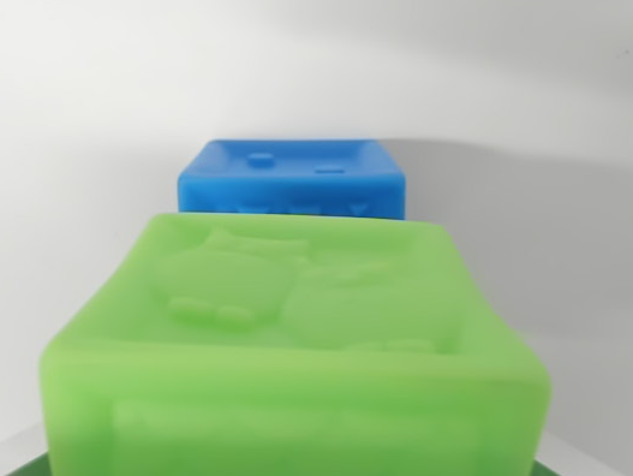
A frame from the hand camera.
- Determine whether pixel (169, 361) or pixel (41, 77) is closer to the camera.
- pixel (169, 361)
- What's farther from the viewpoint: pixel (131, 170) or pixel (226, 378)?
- pixel (131, 170)
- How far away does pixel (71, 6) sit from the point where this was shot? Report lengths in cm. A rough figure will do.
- 18 cm
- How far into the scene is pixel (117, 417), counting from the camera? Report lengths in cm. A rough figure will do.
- 7 cm
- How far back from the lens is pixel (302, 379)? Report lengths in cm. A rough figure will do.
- 7 cm
